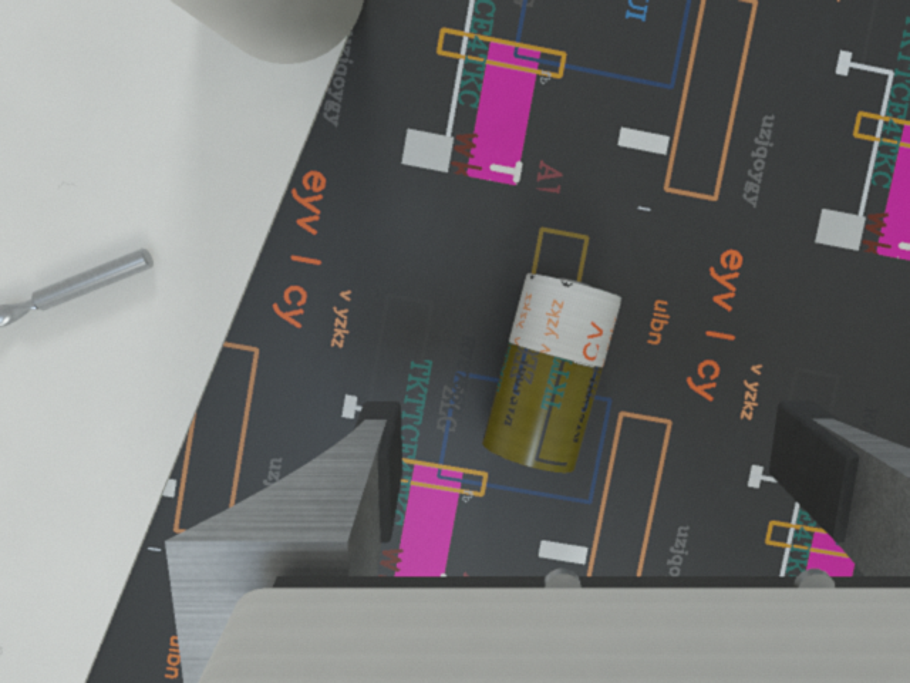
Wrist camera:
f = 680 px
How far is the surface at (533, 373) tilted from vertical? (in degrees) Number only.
60
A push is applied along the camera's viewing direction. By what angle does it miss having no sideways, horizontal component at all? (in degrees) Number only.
5
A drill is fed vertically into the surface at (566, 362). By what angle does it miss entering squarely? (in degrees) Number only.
3
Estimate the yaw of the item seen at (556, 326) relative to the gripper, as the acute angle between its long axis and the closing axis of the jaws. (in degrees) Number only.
75
